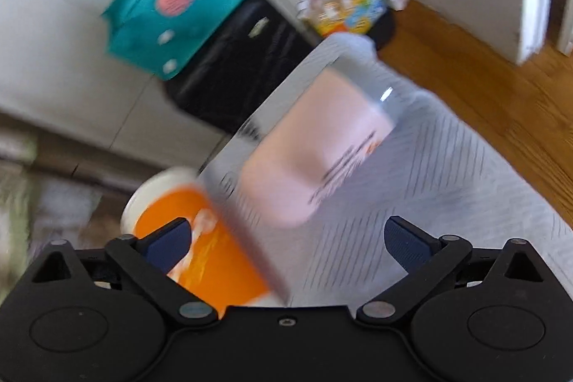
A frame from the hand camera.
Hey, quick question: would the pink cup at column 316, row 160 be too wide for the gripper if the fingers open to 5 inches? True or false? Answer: False
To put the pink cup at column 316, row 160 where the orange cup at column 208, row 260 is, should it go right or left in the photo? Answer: Left
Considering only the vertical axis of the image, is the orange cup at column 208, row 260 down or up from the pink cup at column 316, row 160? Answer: Down
